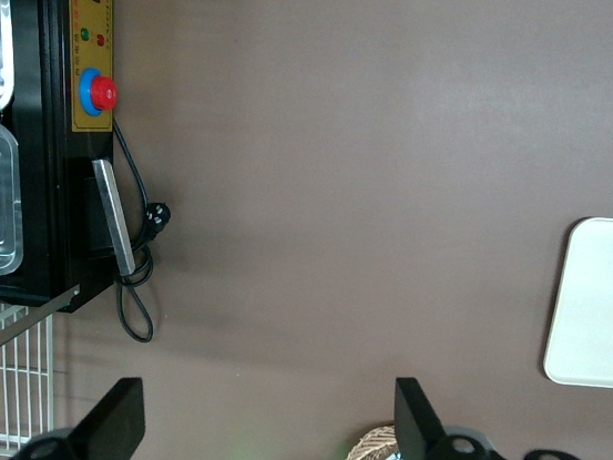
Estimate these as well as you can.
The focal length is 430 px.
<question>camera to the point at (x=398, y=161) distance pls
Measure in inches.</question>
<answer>23.0 in</answer>
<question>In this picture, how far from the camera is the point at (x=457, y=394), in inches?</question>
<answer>25.5 in</answer>
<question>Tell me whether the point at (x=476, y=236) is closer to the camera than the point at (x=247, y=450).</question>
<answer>yes</answer>
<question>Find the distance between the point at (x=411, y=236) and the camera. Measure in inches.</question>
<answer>23.8 in</answer>
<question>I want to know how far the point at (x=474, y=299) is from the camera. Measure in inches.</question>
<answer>24.3 in</answer>
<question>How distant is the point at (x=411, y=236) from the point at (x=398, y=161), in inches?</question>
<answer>4.2 in</answer>
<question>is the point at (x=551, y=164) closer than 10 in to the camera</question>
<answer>no</answer>
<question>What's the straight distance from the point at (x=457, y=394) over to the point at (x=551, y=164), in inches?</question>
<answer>14.2 in</answer>
